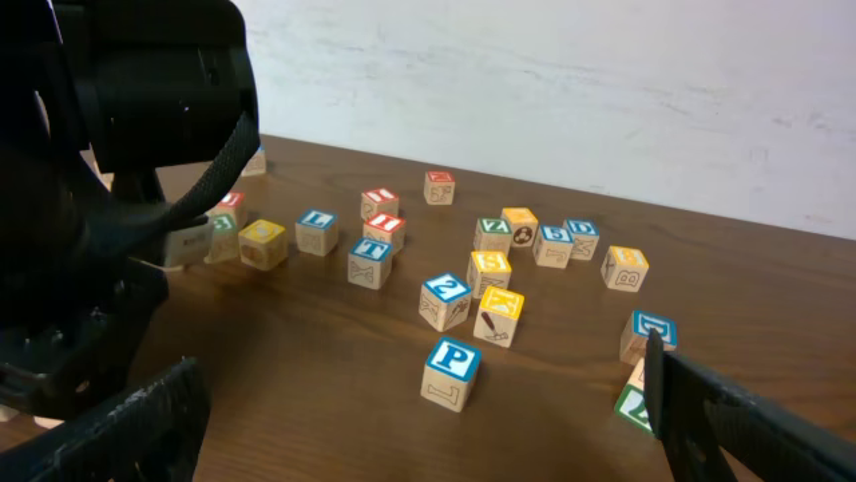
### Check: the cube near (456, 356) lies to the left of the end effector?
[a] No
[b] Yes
[a]

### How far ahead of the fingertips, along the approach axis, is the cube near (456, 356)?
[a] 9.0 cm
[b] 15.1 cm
[b]

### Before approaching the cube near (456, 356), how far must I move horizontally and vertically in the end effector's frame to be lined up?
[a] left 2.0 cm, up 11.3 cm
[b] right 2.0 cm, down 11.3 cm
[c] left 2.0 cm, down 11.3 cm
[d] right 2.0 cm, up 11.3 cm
[b]

